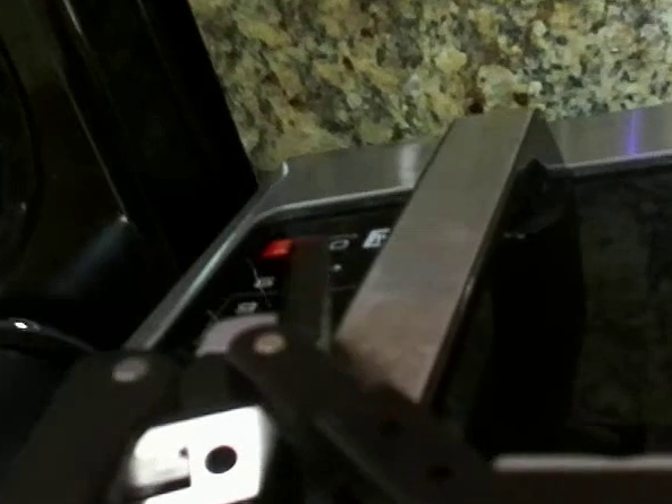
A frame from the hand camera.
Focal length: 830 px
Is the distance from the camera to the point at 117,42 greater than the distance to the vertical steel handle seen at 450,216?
yes
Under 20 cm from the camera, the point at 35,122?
no
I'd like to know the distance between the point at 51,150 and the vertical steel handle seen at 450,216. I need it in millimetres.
Roughly 251 mm.
